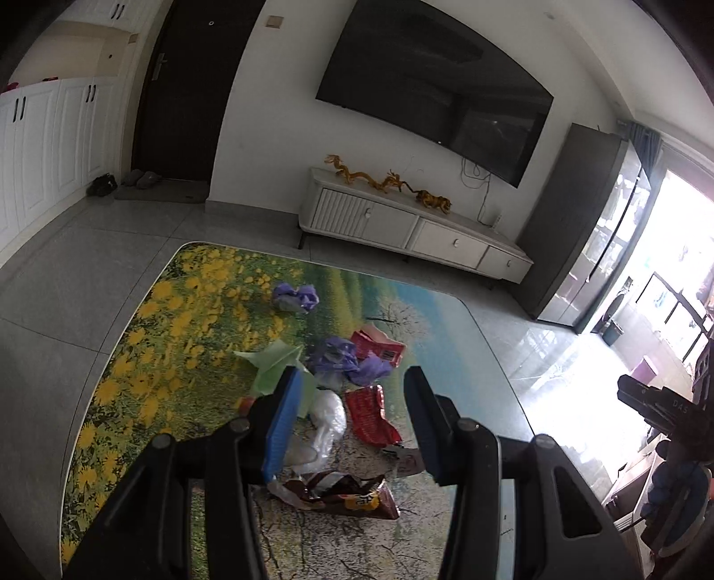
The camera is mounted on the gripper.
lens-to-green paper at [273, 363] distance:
243mm
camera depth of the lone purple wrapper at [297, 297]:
358mm
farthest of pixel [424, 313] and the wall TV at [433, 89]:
The wall TV at [433, 89]
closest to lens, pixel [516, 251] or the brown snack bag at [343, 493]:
The brown snack bag at [343, 493]
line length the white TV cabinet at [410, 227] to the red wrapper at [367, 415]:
1409mm
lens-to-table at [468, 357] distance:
429mm
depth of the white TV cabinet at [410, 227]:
1529mm
